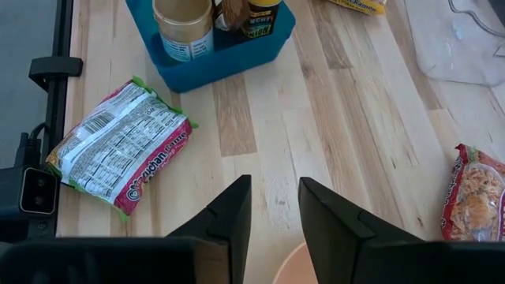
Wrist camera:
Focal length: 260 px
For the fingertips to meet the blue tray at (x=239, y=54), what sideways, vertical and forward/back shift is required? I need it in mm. left: 28, up: 47, forward: 242
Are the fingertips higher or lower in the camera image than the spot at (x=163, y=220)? higher
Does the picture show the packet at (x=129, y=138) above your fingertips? yes
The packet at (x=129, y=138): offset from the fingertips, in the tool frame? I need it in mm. left: 141, down: 34, forward: 156
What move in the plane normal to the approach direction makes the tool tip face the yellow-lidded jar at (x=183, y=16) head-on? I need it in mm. left: 79, up: 85
